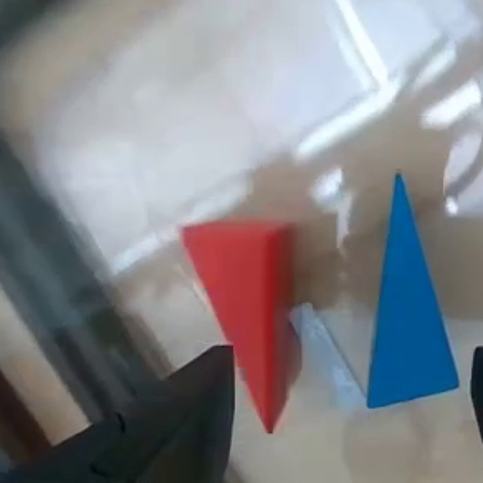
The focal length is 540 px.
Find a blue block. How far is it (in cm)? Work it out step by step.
Location: (411, 366)
Edges: (412, 214), (412, 399)
Apparent size = 399 - 214 = 185 px
Real size: about 5.0 cm
Depth = focal length * real size / apparent size = 540 * 5.0 / 185 = 14.6 cm
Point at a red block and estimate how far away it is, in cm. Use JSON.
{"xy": [239, 250], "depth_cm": 14.3}
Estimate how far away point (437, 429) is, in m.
0.183
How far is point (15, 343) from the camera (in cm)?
19.7
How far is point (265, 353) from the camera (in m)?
0.150
